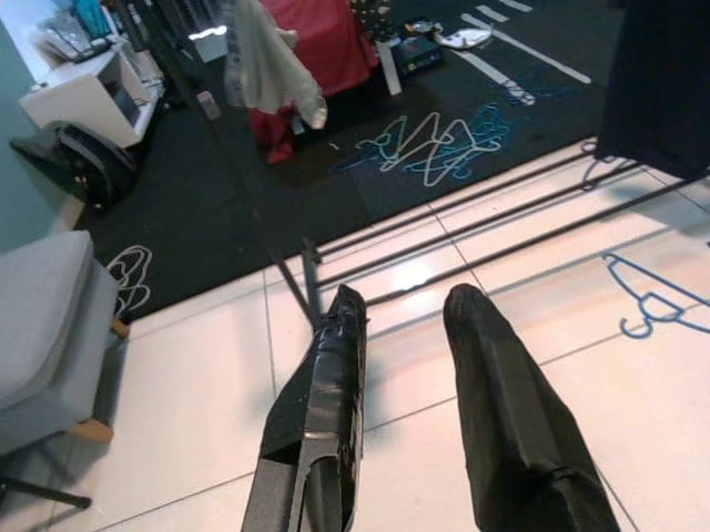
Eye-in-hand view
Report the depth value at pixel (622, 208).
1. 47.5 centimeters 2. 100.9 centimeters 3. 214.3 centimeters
2. 100.9 centimeters
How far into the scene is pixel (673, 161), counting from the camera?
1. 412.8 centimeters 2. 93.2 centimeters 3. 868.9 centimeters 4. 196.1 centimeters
2. 93.2 centimeters
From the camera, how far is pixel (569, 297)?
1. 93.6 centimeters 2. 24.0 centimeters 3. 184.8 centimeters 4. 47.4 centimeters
1. 93.6 centimeters
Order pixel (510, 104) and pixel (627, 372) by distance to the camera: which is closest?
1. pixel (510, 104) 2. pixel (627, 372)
2. pixel (627, 372)
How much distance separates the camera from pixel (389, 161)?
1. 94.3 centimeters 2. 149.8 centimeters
2. 149.8 centimeters
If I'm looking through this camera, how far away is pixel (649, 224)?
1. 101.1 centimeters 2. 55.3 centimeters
1. 101.1 centimeters
